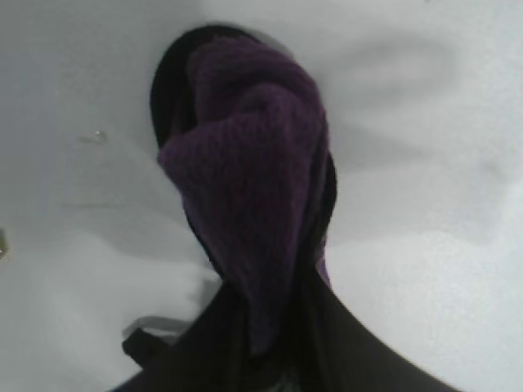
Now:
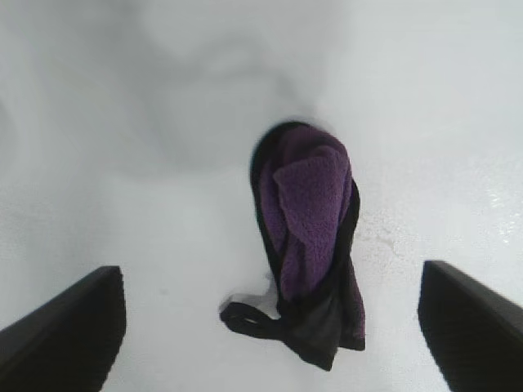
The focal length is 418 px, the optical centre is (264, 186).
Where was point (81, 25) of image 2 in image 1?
out of view
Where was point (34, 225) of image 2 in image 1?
out of view
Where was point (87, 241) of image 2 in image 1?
out of view
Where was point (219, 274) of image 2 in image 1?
out of view
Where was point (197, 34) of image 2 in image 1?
out of view
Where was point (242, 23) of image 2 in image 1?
out of view
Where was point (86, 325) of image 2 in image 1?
on the gripper
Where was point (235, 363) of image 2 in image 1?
out of view
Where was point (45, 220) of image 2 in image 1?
out of view
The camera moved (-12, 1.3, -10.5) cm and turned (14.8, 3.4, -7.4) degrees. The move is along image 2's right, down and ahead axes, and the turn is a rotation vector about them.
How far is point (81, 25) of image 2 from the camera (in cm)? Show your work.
Same point in image 1: out of view, so can't triangulate
Estimated depth ≈ 23.7 cm
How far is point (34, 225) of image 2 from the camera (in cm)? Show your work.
Same point in image 1: out of view, so can't triangulate
Estimated depth ≈ 26.7 cm
